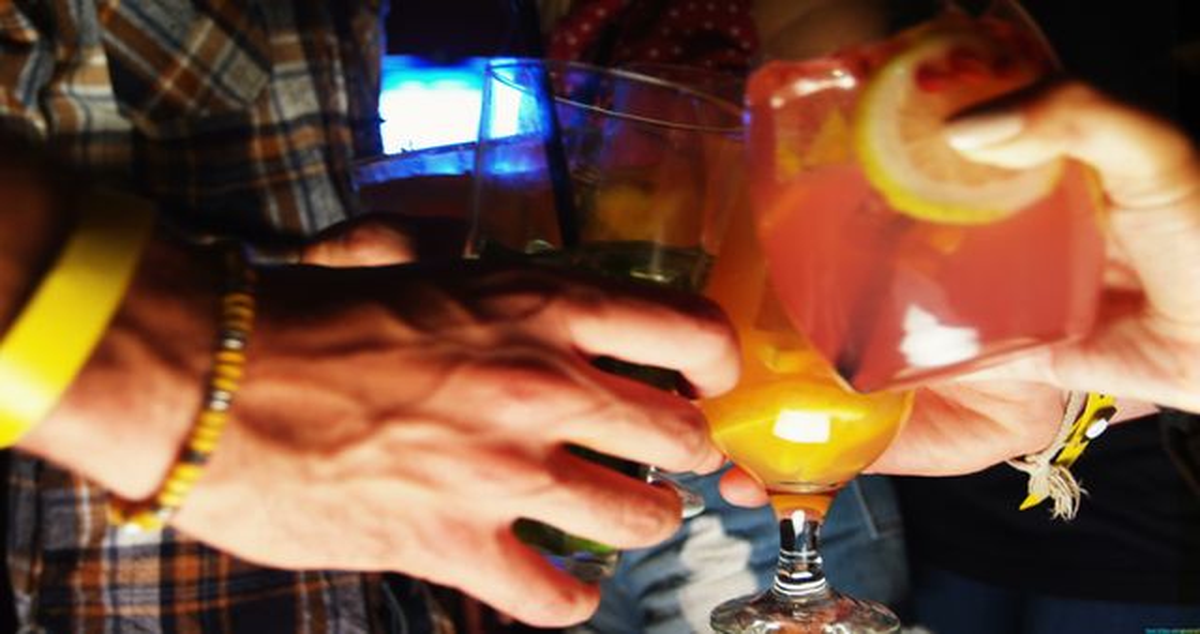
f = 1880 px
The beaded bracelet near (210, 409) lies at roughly 49.1cm from the camera.
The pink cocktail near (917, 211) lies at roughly 50.6cm from the camera.
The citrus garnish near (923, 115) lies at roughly 49.7cm from the camera.
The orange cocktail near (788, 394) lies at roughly 58.7cm from the camera.
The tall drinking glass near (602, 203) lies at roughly 58.5cm from the camera.
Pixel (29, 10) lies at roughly 72.4cm from the camera.
